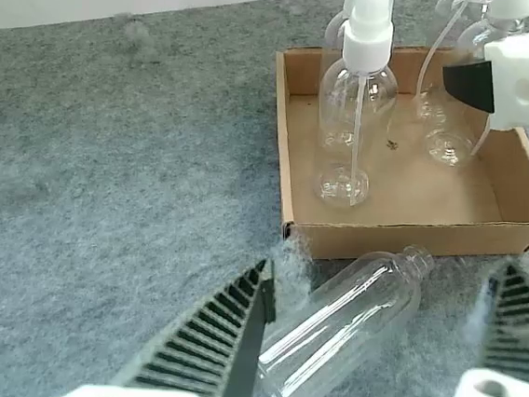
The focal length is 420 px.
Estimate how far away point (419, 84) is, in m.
0.331
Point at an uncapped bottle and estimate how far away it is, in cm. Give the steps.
Location: (334, 331)
Endpoints: (263, 390), (429, 254)
Apparent size = √((429 − 263)² + (390 − 254)²) = 215 px
Real size ≈ 12.6 cm
Depth = focal length × real size ÷ apparent size = 420 × 12.6 ÷ 215 = 24.6 cm
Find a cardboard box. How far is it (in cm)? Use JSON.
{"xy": [420, 239], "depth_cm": 24.2}
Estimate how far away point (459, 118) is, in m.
0.327
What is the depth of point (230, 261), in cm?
25.5
